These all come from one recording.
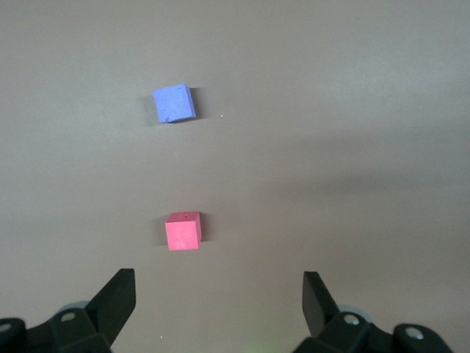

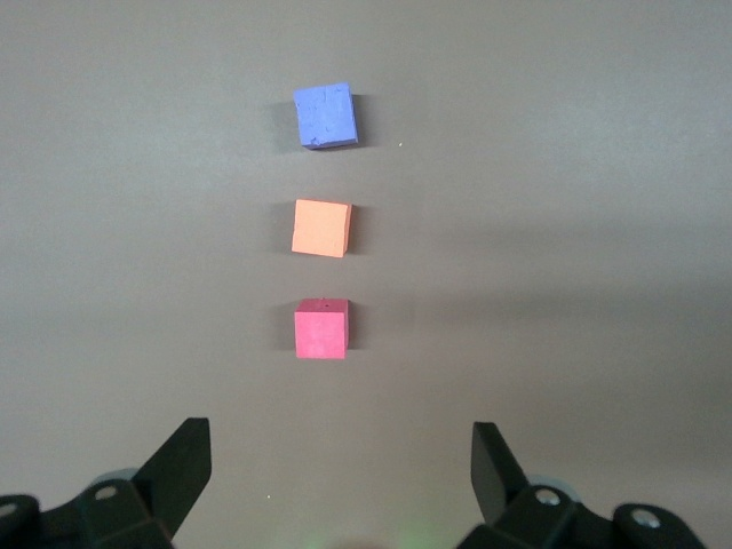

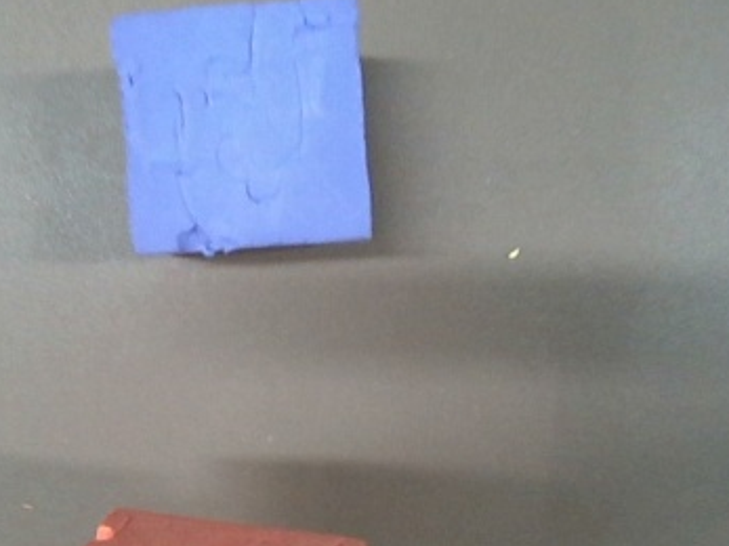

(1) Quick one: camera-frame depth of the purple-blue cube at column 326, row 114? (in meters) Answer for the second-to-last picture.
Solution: 0.482 m
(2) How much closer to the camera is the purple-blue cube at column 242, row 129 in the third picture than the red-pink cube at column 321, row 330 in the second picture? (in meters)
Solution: 0.332 m
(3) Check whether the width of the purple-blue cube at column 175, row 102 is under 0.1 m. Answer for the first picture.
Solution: yes
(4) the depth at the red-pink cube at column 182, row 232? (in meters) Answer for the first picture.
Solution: 0.562 m
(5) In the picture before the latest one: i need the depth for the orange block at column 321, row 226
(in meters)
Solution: 0.503 m
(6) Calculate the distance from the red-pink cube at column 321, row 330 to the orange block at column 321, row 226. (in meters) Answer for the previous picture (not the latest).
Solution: 0.124 m
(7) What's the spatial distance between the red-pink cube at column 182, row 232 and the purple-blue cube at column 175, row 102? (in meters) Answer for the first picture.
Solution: 0.247 m
